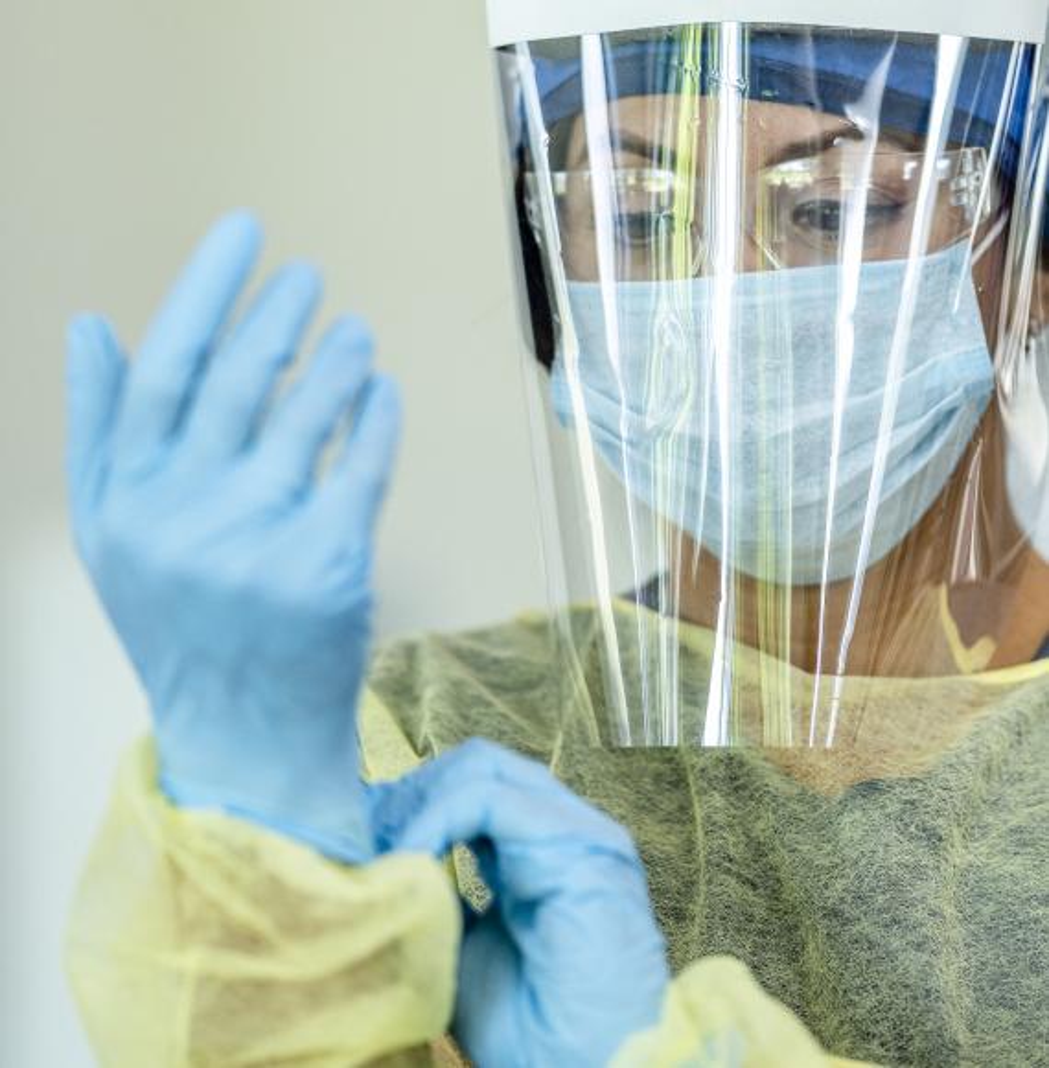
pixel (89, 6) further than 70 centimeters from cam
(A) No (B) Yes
(B) Yes
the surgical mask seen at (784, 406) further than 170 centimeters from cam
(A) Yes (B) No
(B) No
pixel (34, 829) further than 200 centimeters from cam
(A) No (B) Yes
(A) No
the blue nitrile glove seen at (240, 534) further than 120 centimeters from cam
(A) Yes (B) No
(B) No
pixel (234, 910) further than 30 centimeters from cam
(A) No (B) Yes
(B) Yes
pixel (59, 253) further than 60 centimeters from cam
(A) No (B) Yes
(B) Yes
